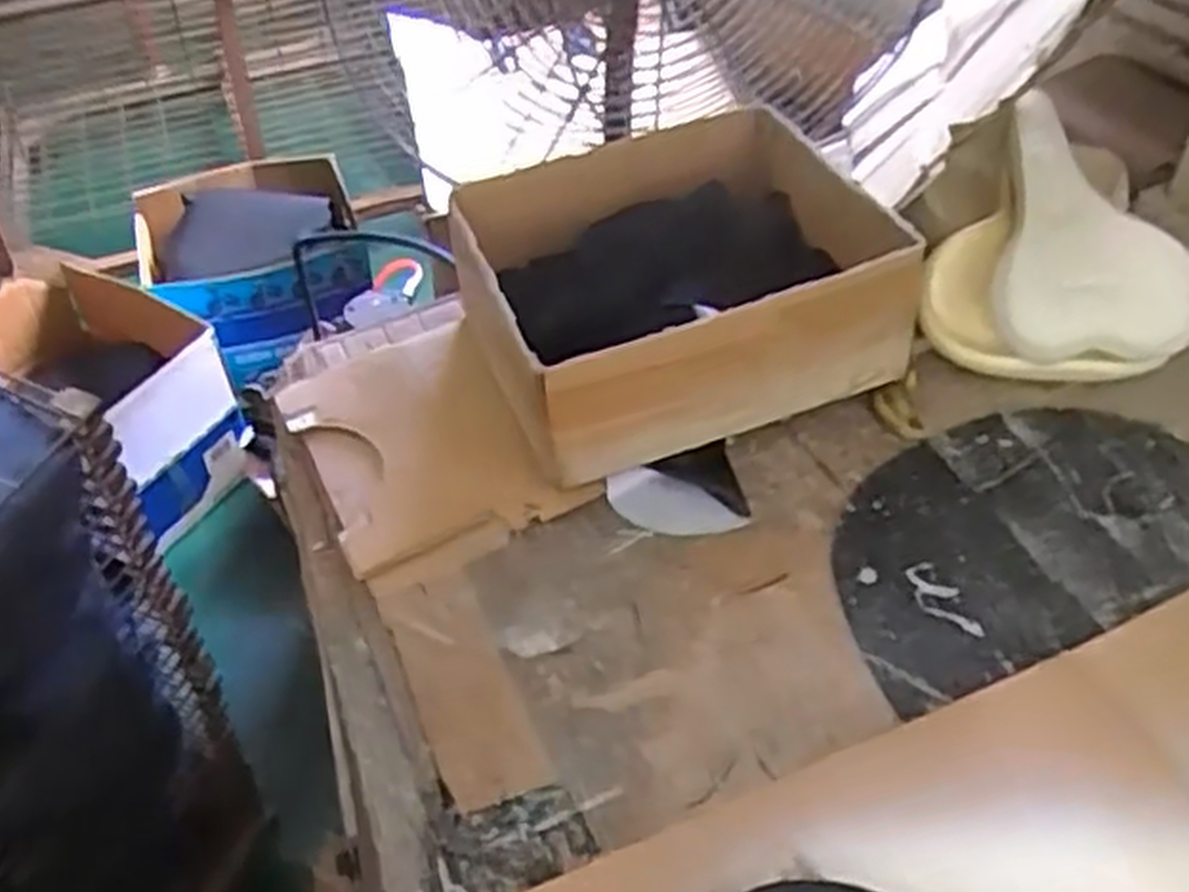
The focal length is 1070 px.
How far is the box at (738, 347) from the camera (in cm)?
92.4
